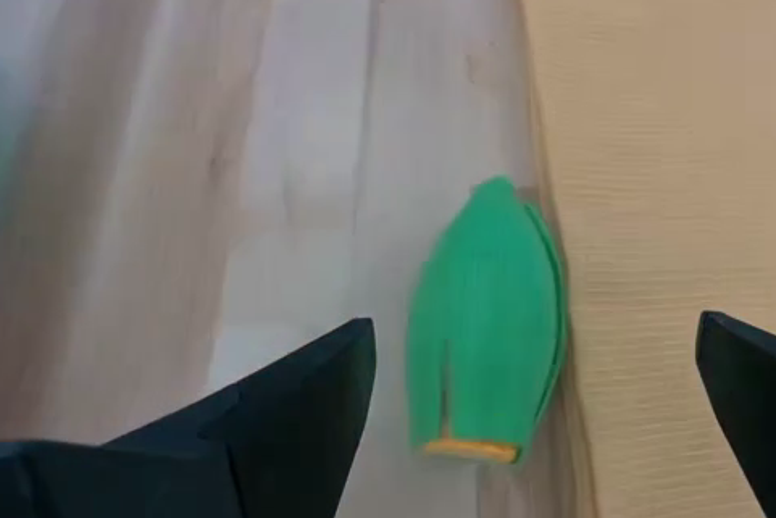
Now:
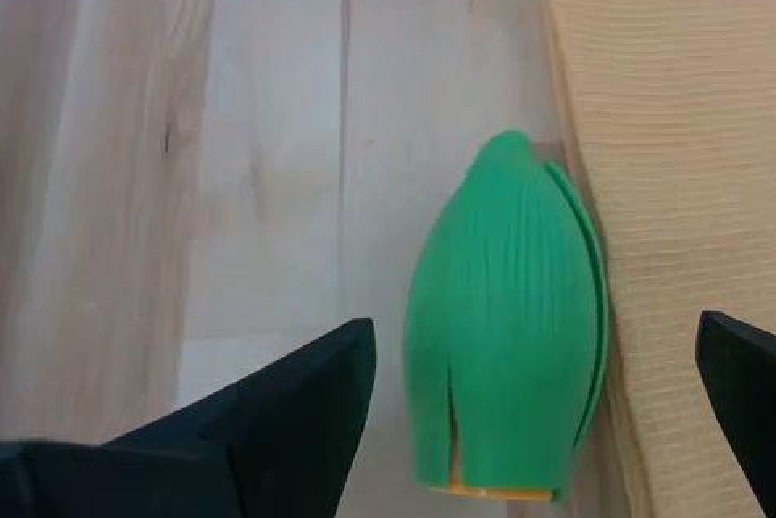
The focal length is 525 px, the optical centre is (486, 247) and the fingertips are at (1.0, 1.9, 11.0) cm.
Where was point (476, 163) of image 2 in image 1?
[471, 200]
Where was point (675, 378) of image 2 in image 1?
[619, 380]
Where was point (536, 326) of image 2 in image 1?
[512, 324]
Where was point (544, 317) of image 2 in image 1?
[519, 317]
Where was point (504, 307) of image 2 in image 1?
[489, 309]
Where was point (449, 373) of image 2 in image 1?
[442, 354]
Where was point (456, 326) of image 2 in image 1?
[451, 321]
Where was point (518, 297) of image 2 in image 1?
[500, 305]
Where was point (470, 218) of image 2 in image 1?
[466, 241]
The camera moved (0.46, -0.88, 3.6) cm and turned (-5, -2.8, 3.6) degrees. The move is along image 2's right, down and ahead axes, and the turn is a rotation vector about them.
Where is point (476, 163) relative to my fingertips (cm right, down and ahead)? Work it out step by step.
In image 1: (471, 200)
Lens distortion: small
Without the rotation = (471, 200) rotated by (5, 2.8, -3.6) degrees = (492, 154)
Disparity in x = 492 - 476 = 16 px
Pixels from centre = 492 - 486 = 6 px
Depth = (focal length * move right - pixels from centre * move ahead) / disparity = (525 * 0.46 - 6 * 3.6) / 16 = (241.5 - 21.6) / 16 = 219.9 / 16 = 13.7 cm
Right of the camera = (x - centre x) * depth / focal length = (476 - 486) * 13.7 / 525 = -0.3 cm
Down from the camera = (y - centre y) * depth / focal length = (163 - 247) * 13.7 / 525 = -2.2 cm
Offset = (right, down, depth) - fingertips = (-0.3, -2.2, 13.7) - (1.0, 1.9, 11.0) = (-1.3, -4.1, 2.7) cm
Would the fingertips close on that exact spot? no
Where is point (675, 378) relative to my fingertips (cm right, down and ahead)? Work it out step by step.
In image 1: (619, 380)
Lens distortion: small
Without the rotation = (619, 380) rotated by (5, 2.8, -3.6) degrees = (651, 324)
Disparity in y = 324 - 378 = -54 px
Pixels from centre = 324 - 247 = 77 px
Depth = (focal length * move down - pixels from centre * move ahead) / disparity = (525 * (-0.88) - 77 * 3.6) / (-54) = (-462 - 277.2) / (-54) = -739.2 / (-54) = 13.7 cm
Right of the camera = (x - centre x) * depth / focal length = (675 - 486) * 13.7 / 525 = 4.9 cm
Down from the camera = (y - centre y) * depth / focal length = (378 - 247) * 13.7 / 525 = 3.4 cm
Offset = (right, down, depth) - fingertips = (4.9, 3.4, 13.7) - (1.0, 1.9, 11.0) = (3.9, 1.5, 2.7) cm
Would the fingertips close on that exact spot? no
